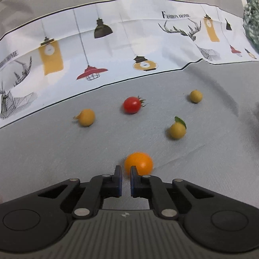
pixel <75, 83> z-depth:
13 inches.
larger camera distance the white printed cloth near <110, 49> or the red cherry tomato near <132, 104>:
The white printed cloth.
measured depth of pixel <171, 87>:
12 inches.
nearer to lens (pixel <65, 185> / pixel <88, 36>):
Pixel <65, 185>.
